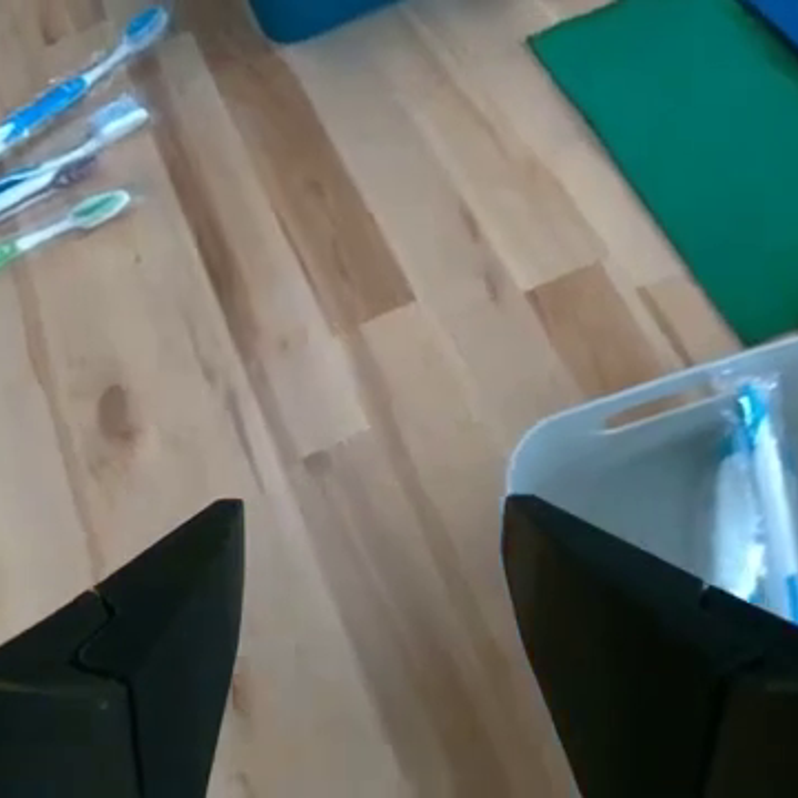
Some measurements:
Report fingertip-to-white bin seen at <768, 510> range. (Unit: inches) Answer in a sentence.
I'd put it at 6.6 in.
